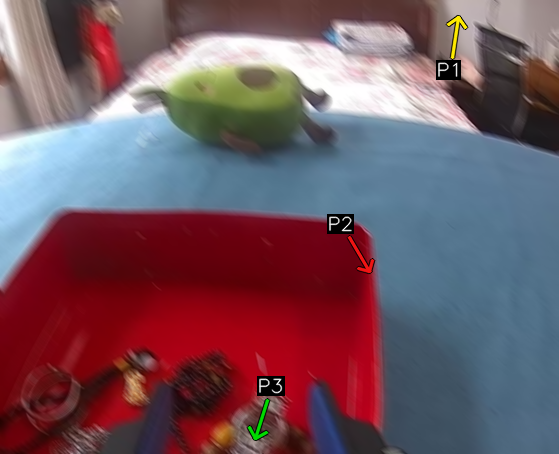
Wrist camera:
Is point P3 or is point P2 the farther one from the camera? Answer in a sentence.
Out of point P3 and point P2, the one further from the camera is point P2.

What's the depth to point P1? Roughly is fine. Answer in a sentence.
In this image, the depth of point P1 is roughly 216 cm.

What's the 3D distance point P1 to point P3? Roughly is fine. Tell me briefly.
From point P1 to point P3 it is 291 cm.

